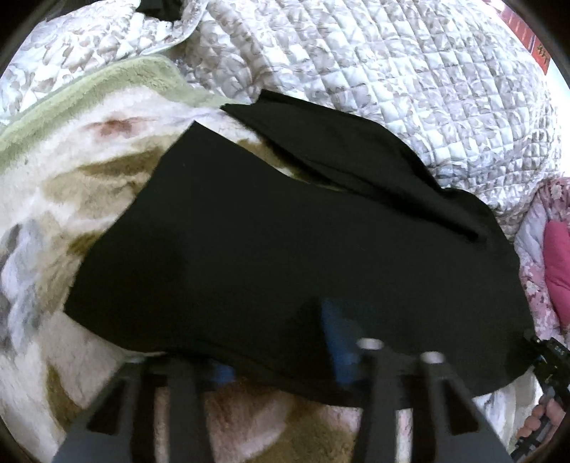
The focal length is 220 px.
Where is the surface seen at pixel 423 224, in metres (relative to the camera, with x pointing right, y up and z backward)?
(0.157, 0.023, -0.207)

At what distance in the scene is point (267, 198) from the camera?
0.491 feet

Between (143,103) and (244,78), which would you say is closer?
(143,103)

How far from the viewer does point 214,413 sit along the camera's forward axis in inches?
3.09

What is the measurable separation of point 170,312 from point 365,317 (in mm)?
111

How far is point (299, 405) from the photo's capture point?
87mm

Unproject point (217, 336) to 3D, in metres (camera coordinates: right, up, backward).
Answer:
(-0.029, -0.041, -0.090)

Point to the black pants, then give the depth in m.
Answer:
[285,249], 0.131 m

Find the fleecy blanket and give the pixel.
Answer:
[71, 199]

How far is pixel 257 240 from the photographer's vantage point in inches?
5.02

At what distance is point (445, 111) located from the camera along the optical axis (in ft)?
0.799

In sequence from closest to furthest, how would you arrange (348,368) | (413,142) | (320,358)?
(348,368) → (320,358) → (413,142)

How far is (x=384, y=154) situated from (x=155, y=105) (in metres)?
0.299

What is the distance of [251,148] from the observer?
0.173 meters

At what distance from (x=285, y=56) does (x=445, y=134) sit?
28.9 cm

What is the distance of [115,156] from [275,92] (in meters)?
0.247

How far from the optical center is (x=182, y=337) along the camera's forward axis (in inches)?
3.25

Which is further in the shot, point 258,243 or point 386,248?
point 386,248

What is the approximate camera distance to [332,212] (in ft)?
0.553
